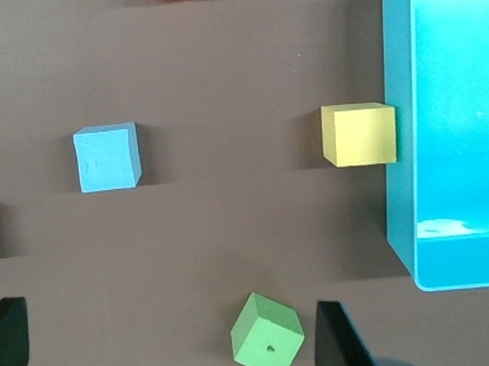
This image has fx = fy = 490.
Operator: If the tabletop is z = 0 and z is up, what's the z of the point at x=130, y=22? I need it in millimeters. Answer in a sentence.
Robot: Its height is 0 mm.
